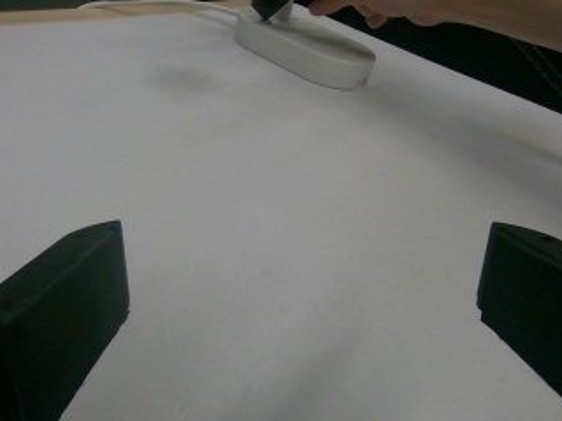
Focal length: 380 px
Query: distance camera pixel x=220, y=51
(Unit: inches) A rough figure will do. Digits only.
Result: 17
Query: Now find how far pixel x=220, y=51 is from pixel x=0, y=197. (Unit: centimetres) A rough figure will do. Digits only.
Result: 29
